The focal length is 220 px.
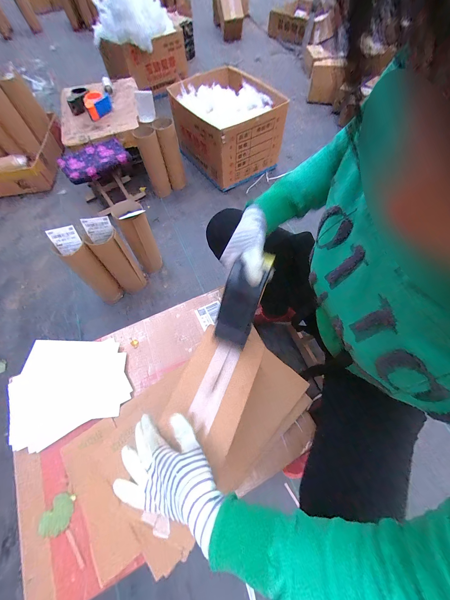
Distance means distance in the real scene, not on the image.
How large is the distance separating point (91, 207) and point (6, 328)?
0.71m

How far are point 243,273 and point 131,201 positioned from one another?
3.428 ft

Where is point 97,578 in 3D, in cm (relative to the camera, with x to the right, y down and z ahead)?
(-22.0, 48.0, 37.8)

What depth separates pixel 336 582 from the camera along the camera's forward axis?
190mm

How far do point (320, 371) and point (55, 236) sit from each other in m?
0.83

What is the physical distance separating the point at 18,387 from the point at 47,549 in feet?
1.02

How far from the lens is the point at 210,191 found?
127.6 centimetres

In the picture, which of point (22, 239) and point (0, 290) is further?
point (22, 239)

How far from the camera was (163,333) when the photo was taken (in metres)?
0.58

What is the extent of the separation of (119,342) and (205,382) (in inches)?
11.84

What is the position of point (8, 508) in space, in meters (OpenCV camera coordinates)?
(-0.591, 0.571, 0.600)

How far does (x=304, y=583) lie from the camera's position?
19.5 centimetres

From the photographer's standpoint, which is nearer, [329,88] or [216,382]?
[216,382]

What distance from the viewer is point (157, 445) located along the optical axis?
0.32m

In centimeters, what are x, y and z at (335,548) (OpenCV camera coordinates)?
(10.4, 23.3, 20.5)

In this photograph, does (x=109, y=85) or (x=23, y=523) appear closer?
(x=23, y=523)

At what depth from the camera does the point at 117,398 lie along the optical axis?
1.641ft

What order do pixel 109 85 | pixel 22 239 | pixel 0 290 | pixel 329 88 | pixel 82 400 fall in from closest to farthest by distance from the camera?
1. pixel 82 400
2. pixel 0 290
3. pixel 22 239
4. pixel 109 85
5. pixel 329 88

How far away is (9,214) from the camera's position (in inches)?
43.07

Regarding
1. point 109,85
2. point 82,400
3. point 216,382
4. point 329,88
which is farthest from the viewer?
point 329,88

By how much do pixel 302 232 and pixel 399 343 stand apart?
0.40m

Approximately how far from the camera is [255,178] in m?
1.25

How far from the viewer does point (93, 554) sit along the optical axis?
15.49 inches
